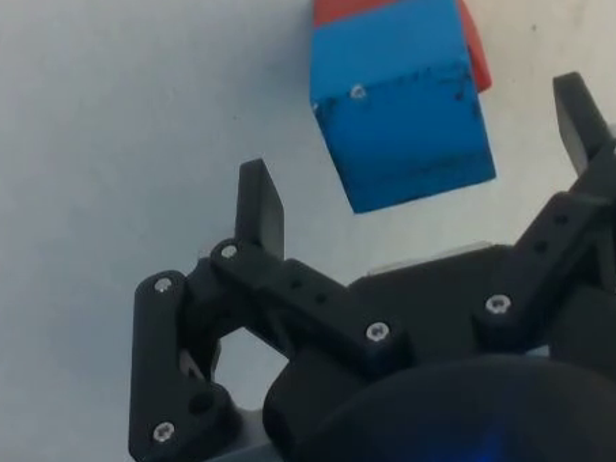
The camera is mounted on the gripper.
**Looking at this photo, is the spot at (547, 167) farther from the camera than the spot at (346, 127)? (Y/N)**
Y

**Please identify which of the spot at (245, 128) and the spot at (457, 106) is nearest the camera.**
The spot at (457, 106)

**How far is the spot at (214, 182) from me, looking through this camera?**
Roughly 15.8 inches

